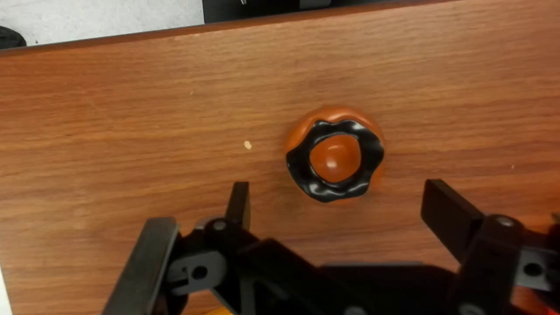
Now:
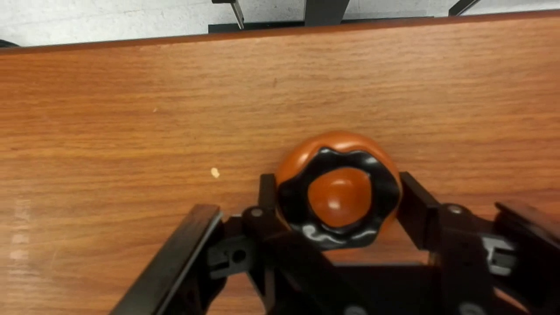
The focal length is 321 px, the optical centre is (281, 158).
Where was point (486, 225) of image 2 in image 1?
on the gripper
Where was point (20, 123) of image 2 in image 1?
[72, 111]
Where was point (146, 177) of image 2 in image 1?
[187, 152]
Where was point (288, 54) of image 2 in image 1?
[307, 37]
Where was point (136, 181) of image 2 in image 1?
[179, 156]
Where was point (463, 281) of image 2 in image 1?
on the gripper
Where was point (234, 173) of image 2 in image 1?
[264, 144]
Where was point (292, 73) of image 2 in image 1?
[311, 53]
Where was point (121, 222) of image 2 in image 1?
[168, 192]
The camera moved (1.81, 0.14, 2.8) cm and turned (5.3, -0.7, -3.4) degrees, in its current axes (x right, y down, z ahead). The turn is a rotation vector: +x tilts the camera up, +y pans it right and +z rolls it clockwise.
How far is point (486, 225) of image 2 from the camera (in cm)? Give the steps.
In image 1: it moves with the camera, so can't triangulate
Depth: about 12.4 cm
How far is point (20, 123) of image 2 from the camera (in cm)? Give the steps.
In image 1: (72, 111)
Lens distortion: small
With the camera's turn undone = (72, 111) rotated by (-5.3, 0.7, 3.4) degrees = (82, 129)
Shift in x = 82 - 20 = 62 px
Pixels from centre = 82 - 281 = -199 px
Depth = (focal length * move right - pixels from centre * move ahead) / shift = (321 * 1.81 - (-199) * 2.8) / 62 = (581.01 - (-557.2)) / 62 = 1138.21 / 62 = 18.4 cm
